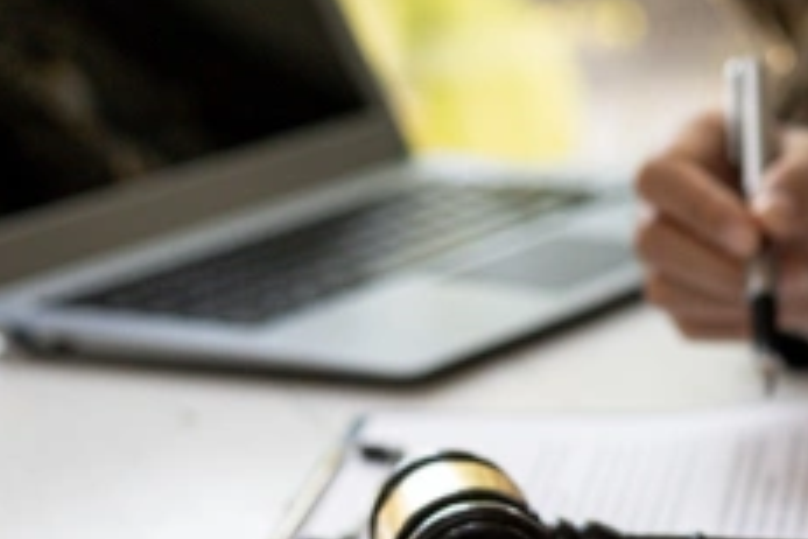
farthest of the laptop keyboard @ [330, 253] and the white document @ [743, 474]: The laptop keyboard.
lens-to-point at [557, 365] distance: 133cm.
deeper object, the point at [264, 26] vs the point at [680, 257]: The point at [264, 26].
viewer distance to the point at [334, 50]: 154cm.
the white document @ [743, 474] distance from the laptop keyboard @ [330, 253]: 33cm.
